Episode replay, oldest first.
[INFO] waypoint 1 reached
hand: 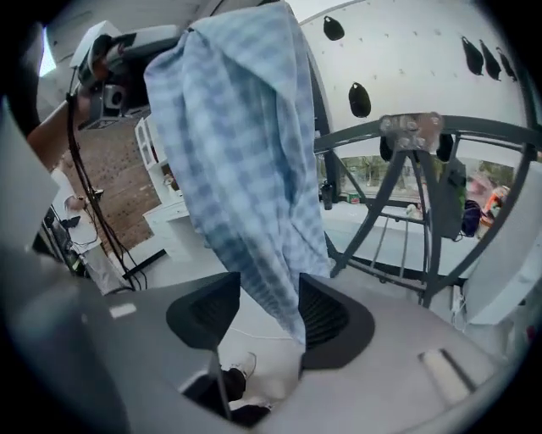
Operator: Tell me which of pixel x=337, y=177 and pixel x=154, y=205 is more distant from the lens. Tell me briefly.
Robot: Probably pixel x=154, y=205.
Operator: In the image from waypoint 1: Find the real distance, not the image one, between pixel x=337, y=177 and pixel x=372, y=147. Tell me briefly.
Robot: 34.8 cm or so.
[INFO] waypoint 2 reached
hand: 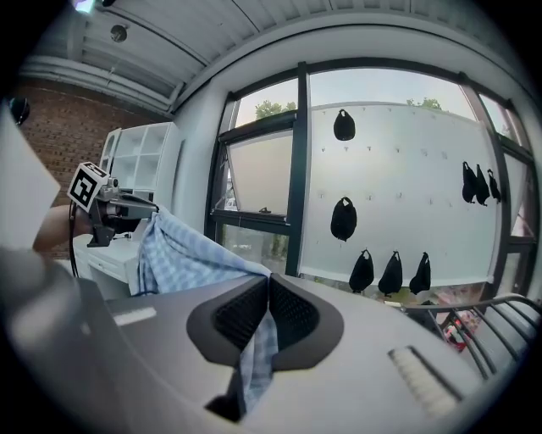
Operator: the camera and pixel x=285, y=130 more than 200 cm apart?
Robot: No.
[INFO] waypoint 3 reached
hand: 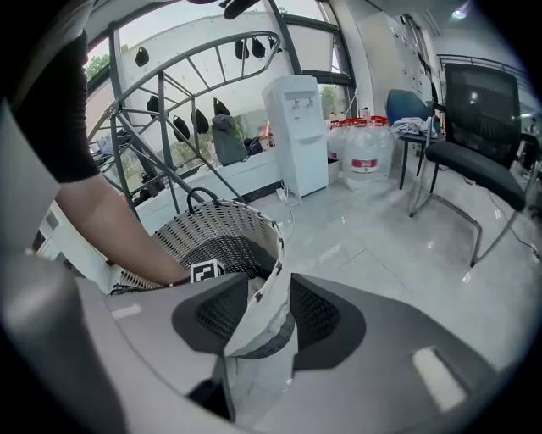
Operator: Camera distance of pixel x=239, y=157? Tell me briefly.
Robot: About 95.2 cm.
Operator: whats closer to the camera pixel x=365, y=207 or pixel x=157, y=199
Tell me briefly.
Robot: That's pixel x=365, y=207.
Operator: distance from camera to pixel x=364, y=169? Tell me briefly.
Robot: Roughly 76.6 cm.
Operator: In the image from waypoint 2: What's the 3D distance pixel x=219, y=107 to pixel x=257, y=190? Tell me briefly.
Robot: Roughly 109.5 cm in a straight line.
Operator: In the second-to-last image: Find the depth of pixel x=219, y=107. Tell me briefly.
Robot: Close to 114.0 cm.
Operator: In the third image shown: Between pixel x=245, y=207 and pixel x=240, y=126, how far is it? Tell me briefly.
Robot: It comes to 132.4 cm.
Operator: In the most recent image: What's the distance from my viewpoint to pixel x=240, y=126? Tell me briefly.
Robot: 118.8 cm from the camera.
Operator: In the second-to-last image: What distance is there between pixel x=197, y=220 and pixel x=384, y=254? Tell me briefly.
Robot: Close to 149.3 cm.
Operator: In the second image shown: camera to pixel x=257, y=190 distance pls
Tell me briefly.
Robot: It's roughly 107.2 cm from the lens.
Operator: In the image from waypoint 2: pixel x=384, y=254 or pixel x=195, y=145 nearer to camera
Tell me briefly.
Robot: Pixel x=384, y=254 is closer.
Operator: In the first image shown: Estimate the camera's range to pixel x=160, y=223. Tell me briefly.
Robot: 121.6 cm, roughly.
